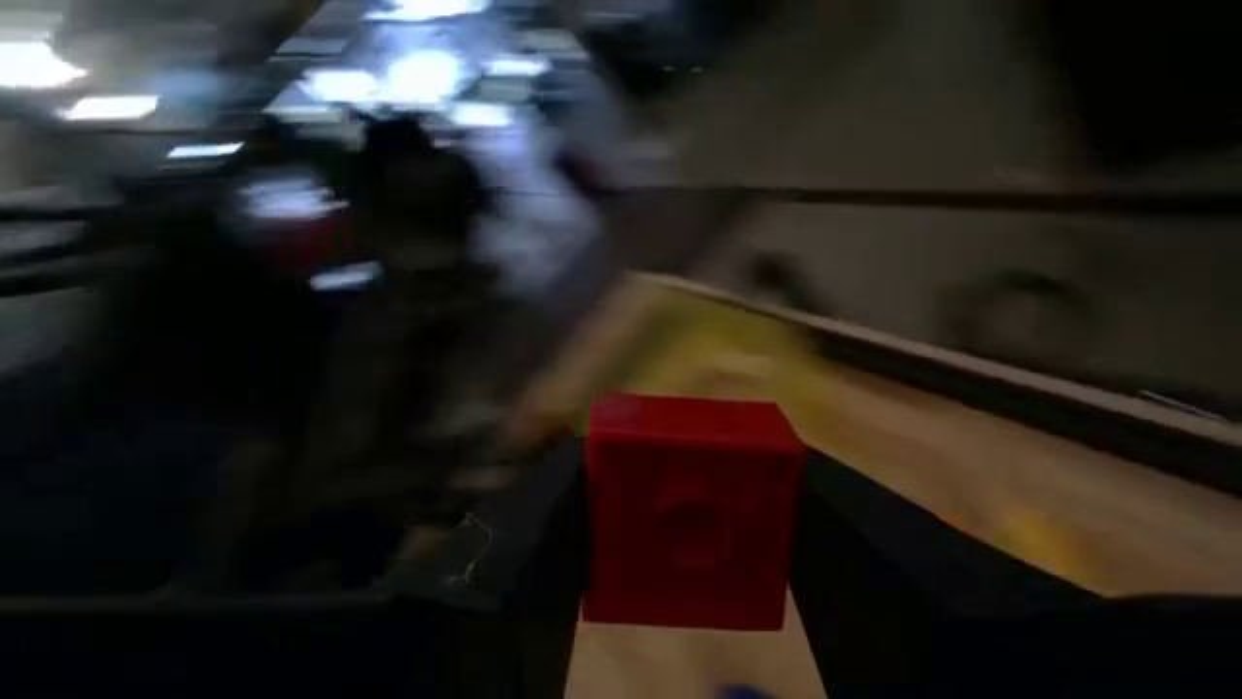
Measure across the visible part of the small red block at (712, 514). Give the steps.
Real size ~ 2.9 cm
Edge pixels: (591, 507), (795, 519)
Size in pixels = sqrt((795 - 591)**2 + (519 - 507)**2) = 204 px
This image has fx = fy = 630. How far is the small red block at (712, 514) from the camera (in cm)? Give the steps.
Distance = focal length * real size / size in pixels = 630 * 2.9 / 204 = 9.0 cm
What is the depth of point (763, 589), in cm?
9.4
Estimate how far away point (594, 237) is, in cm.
358.3
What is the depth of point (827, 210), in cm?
230.0
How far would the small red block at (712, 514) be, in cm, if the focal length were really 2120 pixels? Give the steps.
Distance = focal length * real size / size in pixels = 2120 * 2.9 / 204 = 30.1 cm
